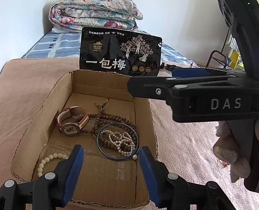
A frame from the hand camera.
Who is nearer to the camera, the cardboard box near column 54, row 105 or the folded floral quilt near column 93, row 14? The cardboard box
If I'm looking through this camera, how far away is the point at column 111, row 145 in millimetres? 223 mm
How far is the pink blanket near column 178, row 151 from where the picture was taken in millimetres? 258 mm
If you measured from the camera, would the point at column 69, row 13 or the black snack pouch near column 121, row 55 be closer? The black snack pouch near column 121, row 55
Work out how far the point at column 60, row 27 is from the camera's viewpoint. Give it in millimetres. 864 mm
